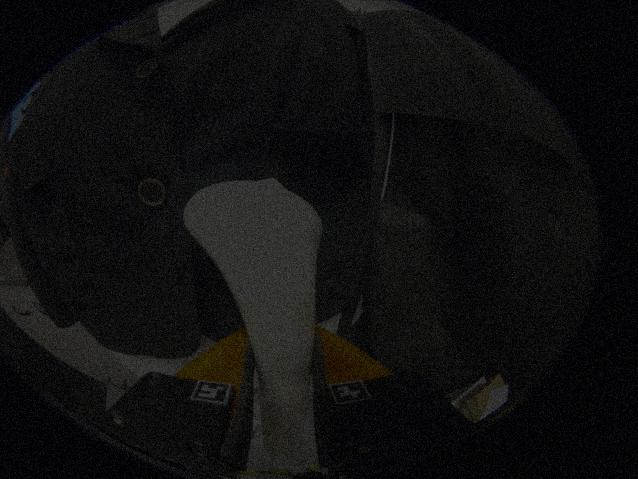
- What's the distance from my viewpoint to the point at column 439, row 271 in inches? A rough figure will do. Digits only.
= 25
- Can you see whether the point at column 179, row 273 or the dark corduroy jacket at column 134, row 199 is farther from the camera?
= point at column 179, row 273
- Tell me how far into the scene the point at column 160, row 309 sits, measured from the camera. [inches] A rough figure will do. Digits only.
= 6
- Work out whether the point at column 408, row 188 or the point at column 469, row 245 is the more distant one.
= point at column 408, row 188
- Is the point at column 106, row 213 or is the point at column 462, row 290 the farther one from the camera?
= point at column 462, row 290
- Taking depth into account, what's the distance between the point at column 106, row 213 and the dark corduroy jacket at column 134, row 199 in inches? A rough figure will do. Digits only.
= 1
